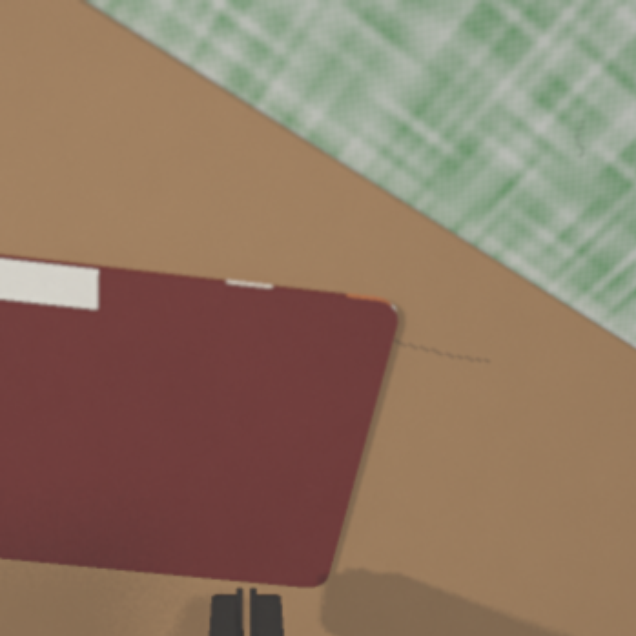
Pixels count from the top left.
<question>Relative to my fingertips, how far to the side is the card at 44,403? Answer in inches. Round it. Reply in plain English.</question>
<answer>That's 1 inch to the left.</answer>
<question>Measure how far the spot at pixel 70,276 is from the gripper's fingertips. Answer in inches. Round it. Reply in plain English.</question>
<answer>It's 2 inches.</answer>
